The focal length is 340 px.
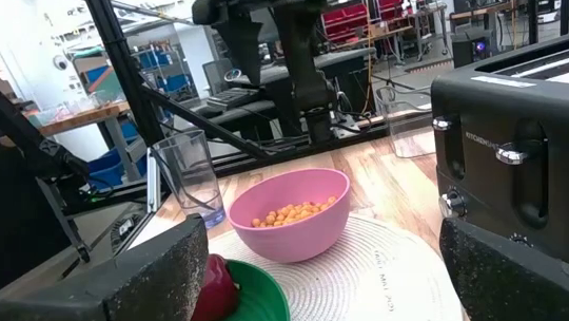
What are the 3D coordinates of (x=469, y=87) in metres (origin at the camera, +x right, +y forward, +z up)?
(0.171, 0.314, 0.068)

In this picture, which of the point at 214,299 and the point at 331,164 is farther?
the point at 331,164

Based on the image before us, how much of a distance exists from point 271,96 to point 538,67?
1016mm

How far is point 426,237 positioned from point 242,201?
0.23m

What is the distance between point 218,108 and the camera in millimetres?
1431

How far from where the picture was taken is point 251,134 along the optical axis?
136.4 centimetres

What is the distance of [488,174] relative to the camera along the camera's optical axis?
305 millimetres

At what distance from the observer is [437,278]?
1.047 ft

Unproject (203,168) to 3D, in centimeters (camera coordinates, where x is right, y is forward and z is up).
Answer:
(-12.9, 55.2, -1.3)

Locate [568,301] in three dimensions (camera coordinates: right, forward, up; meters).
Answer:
(0.055, 0.063, -0.027)

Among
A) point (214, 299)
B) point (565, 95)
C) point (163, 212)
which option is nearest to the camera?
point (565, 95)

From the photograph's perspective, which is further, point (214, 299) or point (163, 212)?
point (163, 212)

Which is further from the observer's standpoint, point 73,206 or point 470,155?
point 73,206

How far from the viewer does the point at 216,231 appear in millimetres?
557

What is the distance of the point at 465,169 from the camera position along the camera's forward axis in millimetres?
346

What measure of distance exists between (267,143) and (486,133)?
0.67 meters

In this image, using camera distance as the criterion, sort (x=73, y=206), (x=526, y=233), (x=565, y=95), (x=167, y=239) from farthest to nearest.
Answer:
(x=73, y=206) → (x=526, y=233) → (x=565, y=95) → (x=167, y=239)

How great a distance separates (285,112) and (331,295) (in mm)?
980

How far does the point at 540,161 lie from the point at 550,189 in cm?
2.1

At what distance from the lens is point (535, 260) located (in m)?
0.07

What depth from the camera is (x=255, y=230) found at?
1.208ft

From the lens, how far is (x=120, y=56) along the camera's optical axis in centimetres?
73.9

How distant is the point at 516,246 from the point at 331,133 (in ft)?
2.34
